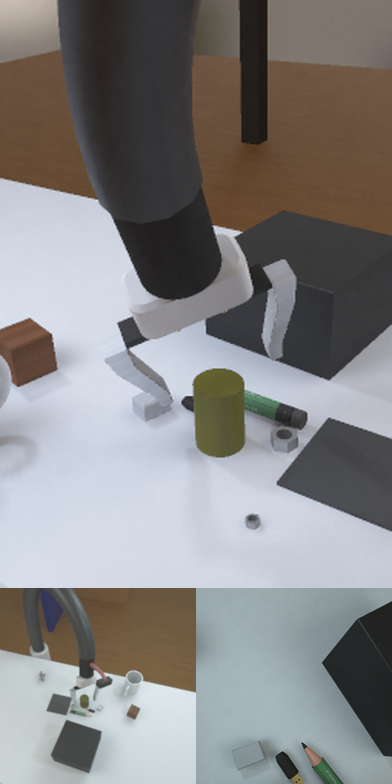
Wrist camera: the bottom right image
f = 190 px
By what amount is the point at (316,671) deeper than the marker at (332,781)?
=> roughly 0.050 meters
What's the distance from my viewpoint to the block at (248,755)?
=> roughly 0.175 meters
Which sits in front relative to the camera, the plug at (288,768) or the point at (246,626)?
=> the plug at (288,768)
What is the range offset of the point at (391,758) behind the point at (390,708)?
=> roughly 0.051 meters
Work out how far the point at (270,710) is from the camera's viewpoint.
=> roughly 0.208 meters
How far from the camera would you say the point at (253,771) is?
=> roughly 0.187 meters
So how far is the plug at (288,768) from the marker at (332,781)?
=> roughly 0.048 meters
